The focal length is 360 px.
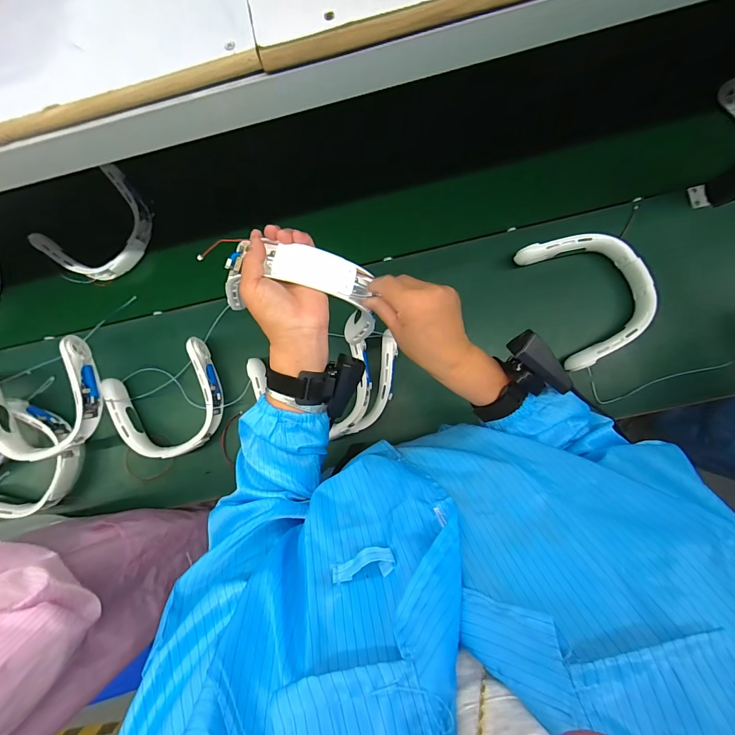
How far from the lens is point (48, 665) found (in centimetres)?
37.2

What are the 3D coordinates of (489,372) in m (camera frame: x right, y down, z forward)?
(0.130, 0.005, 0.386)

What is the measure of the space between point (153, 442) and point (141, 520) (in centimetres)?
14.8

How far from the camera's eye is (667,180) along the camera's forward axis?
0.754 meters

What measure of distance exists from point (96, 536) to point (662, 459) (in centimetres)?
78.1

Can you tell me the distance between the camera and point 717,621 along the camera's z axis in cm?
17.4

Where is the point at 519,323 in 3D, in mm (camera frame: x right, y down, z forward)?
(328, -94, 778)

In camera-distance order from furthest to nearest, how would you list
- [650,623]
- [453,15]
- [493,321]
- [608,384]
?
[493,321] → [608,384] → [453,15] → [650,623]

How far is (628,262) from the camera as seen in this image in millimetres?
723

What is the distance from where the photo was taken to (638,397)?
124.6 cm

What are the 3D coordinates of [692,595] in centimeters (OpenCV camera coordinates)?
(16.8, 11.8, 18.6)

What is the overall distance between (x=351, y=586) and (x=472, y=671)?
0.081 m

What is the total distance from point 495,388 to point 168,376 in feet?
2.211

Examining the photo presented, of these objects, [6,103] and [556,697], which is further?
[6,103]

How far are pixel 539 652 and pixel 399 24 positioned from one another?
0.408 meters

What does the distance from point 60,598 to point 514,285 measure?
855 mm

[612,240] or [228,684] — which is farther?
[612,240]

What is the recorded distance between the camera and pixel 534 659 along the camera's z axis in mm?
172

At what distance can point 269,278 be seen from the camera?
1.195ft

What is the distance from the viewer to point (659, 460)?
0.317 m

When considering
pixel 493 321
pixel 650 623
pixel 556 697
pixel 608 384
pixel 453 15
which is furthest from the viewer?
pixel 493 321

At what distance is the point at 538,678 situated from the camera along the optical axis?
0.545 feet
